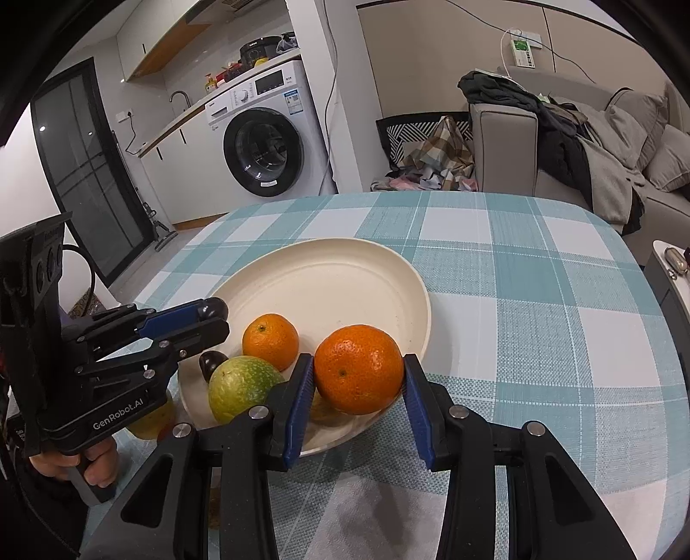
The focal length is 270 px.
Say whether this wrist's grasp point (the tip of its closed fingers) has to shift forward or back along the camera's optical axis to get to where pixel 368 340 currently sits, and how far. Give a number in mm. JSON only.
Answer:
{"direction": "back", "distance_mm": 21}

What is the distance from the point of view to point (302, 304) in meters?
0.223

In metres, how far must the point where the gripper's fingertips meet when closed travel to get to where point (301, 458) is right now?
0.068

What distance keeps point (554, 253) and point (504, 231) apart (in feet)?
0.201

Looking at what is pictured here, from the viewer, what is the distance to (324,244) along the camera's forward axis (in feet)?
0.814

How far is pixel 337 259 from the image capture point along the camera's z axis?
0.801 ft

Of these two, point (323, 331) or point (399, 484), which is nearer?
point (399, 484)

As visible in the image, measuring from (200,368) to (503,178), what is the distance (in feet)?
2.879

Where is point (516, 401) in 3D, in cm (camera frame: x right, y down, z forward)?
(9.6, 6.2, 12.9)

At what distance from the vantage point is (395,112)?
1.249 metres

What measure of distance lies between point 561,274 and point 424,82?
4.776 ft

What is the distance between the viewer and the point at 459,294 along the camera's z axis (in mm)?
200

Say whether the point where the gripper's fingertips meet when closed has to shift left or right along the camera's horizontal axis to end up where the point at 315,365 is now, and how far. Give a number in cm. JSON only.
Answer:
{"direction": "left", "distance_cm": 1.9}

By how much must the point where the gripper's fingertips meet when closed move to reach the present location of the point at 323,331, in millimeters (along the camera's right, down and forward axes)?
(-26, -12, 69)

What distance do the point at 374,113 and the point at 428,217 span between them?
1.258 metres

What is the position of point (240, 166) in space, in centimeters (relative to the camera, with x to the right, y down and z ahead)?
(-60.5, -68.3, 115.4)

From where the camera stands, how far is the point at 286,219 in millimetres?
374

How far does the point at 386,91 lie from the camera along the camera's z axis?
3.823ft

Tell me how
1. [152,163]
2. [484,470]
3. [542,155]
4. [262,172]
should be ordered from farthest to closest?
[152,163], [262,172], [542,155], [484,470]

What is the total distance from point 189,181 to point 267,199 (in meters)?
0.846

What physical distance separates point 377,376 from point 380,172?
4.723 feet

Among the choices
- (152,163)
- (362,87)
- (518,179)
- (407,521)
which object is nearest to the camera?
(407,521)

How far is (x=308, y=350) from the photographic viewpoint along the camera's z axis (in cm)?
18.8

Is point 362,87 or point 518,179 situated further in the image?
point 362,87

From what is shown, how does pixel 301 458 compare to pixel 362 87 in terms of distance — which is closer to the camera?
pixel 301 458

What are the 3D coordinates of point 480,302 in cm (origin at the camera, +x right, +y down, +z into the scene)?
(9.5, 0.3, 19.0)

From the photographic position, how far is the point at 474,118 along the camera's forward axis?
657 millimetres
